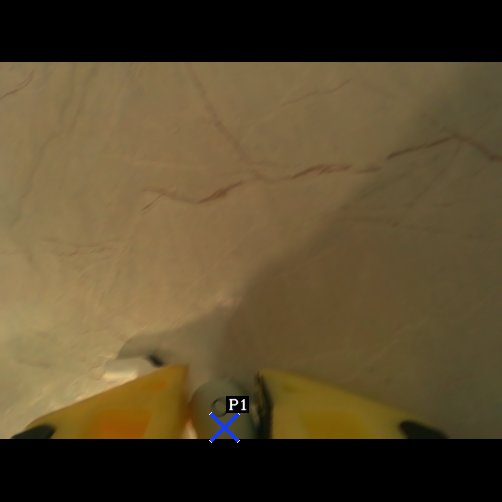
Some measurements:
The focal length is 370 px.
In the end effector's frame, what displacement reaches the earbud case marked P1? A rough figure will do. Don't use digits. left zero millimetres; down two millimetres; back eleven millimetres
